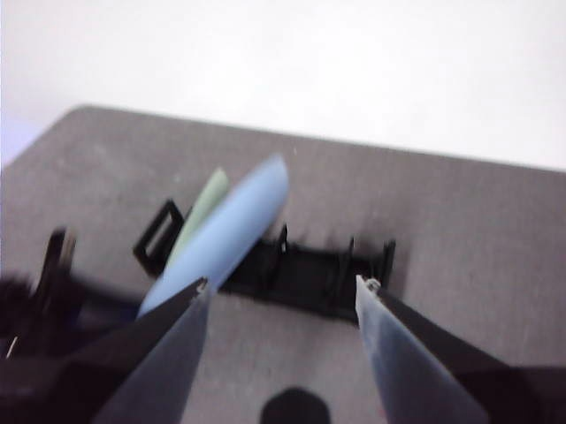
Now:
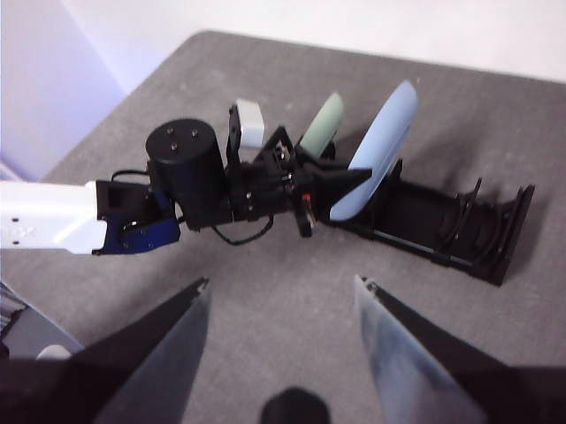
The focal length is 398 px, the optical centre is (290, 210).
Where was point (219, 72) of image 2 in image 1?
[102, 147]
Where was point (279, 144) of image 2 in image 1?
[169, 216]
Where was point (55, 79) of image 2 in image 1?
out of view
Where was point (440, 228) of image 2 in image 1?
[326, 284]
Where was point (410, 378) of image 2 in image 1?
on the gripper
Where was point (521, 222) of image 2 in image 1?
[388, 272]
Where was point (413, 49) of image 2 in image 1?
[288, 124]
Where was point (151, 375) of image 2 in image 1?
on the gripper
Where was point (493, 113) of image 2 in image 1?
[358, 178]
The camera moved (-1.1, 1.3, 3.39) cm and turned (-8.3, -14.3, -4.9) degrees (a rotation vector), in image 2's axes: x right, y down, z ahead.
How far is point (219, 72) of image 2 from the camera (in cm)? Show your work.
In image 1: (102, 147)
Lens distortion: small
With the camera's turn undone = (102, 147) rotated by (8.3, 14.3, 4.9) degrees = (216, 82)
Parallax in y = 82 − 72 = 10 px
Pixels from centre = 82 − 210 = -128 px
Depth = (focal length × move down − pixels from centre × move ahead) ÷ parallax = (398 × 1.3 − (-128) × 3.39) ÷ 10 = (517.4 − (-433.92)) ÷ 10 = 951.32 ÷ 10 = 95.1 cm
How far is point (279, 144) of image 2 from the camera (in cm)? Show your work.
In image 1: (169, 216)
Lens distortion: small
With the camera's turn undone = (169, 216) rotated by (8.3, 14.3, 4.9) degrees = (274, 153)
Parallax in y = 153 − 144 = 9 px, too small to triangulate
Depth ≈ 71.4 cm
